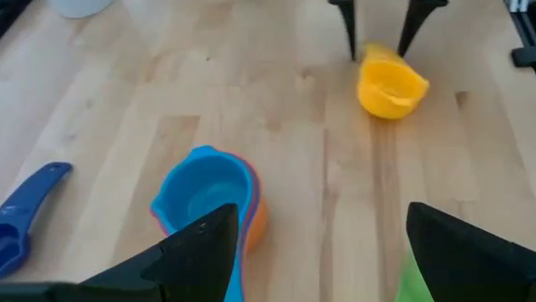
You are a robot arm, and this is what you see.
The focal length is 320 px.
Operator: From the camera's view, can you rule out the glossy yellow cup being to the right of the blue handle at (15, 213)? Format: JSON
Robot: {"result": "no"}
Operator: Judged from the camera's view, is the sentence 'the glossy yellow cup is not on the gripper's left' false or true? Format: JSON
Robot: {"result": "true"}
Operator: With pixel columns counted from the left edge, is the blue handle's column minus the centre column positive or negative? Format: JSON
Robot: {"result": "negative"}
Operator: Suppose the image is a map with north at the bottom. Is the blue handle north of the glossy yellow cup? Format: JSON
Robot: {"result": "yes"}
